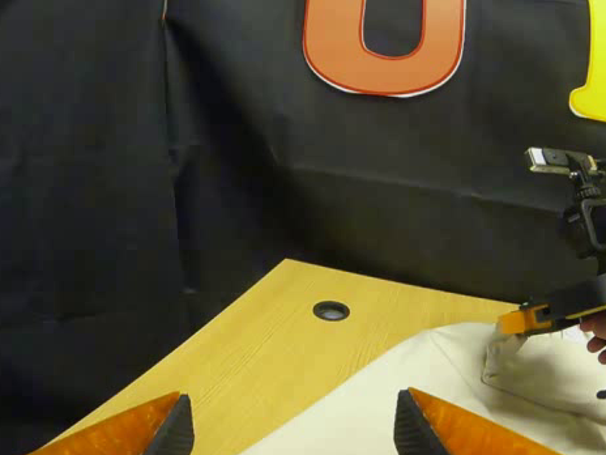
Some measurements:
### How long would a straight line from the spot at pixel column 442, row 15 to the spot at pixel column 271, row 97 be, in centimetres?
Somewhere around 31.9 centimetres.

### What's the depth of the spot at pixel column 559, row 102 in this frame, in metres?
I'd estimate 0.501 metres.

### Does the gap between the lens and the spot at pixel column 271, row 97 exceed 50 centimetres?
Yes

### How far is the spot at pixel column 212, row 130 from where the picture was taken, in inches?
It's 28.5 inches away.

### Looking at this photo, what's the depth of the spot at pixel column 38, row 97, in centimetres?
Close to 53.2 centimetres.

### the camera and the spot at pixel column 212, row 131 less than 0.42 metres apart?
No

